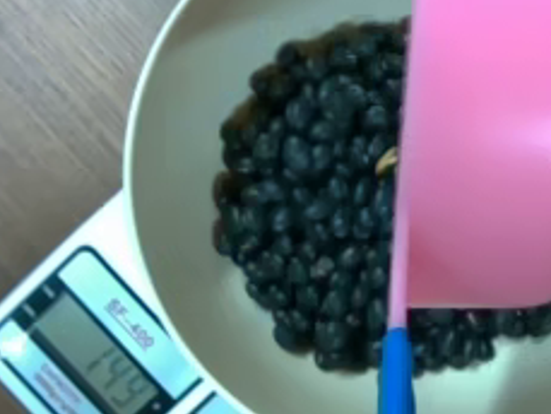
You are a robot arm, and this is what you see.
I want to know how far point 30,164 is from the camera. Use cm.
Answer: ~33.7 centimeters
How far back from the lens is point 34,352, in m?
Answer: ~0.310 meters
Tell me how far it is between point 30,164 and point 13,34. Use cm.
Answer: ~5.3 centimeters
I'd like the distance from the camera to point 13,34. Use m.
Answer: ~0.344 meters
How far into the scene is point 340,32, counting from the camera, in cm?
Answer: ~28.2 centimeters
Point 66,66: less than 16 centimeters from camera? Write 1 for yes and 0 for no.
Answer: 0
